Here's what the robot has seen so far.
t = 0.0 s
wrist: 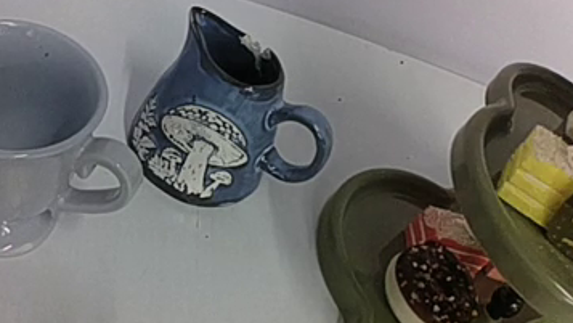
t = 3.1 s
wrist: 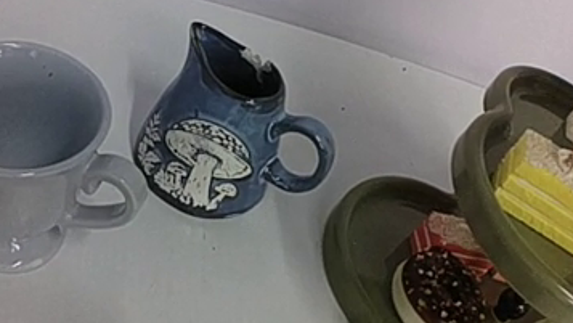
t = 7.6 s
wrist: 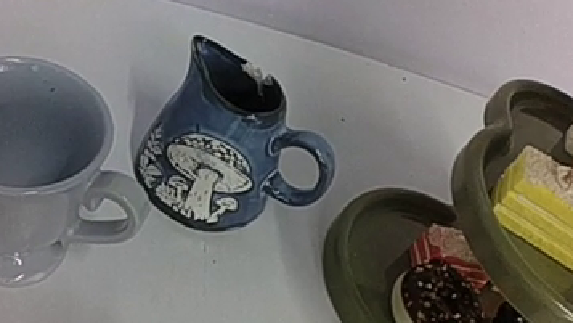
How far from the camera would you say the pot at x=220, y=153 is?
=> Estimated at 31.7cm.
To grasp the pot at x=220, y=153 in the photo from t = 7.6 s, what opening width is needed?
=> About 11.2cm, judging by the image.
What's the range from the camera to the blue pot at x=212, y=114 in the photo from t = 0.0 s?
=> 30.6cm.
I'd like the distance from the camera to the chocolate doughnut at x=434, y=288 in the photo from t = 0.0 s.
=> 33.3cm from the camera.
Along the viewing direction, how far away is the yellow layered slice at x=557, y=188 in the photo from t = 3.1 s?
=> 22.6cm or so.
